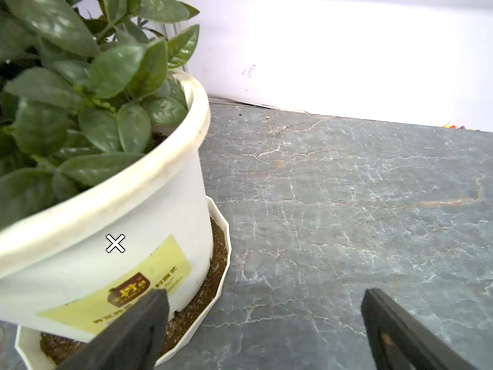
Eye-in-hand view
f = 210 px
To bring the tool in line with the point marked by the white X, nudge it left.
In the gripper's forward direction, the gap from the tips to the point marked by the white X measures 0.6 centimetres.
